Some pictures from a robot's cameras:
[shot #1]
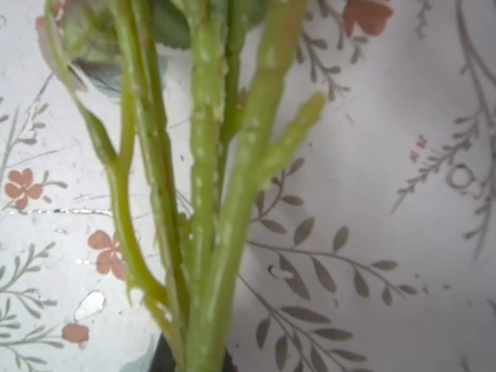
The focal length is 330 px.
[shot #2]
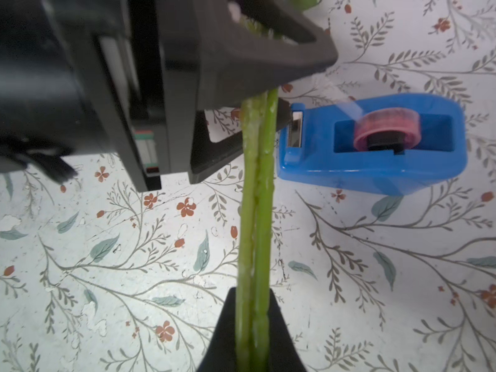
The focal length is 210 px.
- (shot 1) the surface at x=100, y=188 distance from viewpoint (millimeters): 96
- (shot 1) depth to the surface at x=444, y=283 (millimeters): 98
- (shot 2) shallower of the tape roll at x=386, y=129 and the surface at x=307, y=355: tape roll at x=386, y=129
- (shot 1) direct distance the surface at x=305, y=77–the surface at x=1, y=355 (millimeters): 129
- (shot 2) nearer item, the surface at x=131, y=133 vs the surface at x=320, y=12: surface at x=131, y=133
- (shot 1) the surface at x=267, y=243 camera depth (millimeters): 97
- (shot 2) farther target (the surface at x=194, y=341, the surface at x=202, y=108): surface at x=194, y=341
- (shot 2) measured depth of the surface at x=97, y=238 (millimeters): 197
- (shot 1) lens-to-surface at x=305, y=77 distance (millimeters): 91
